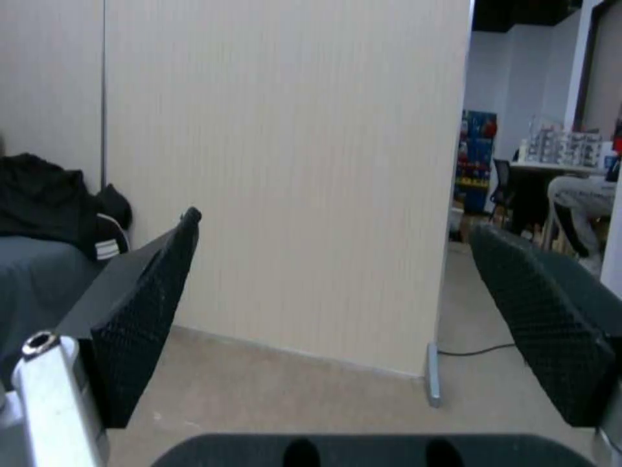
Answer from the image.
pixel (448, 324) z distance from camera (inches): 64.3
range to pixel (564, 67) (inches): 227.7
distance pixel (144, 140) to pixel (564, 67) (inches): 287.7
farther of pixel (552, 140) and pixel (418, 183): pixel (552, 140)
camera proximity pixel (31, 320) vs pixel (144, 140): pixel (31, 320)
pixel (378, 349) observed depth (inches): 46.1
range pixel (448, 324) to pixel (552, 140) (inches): 90.2
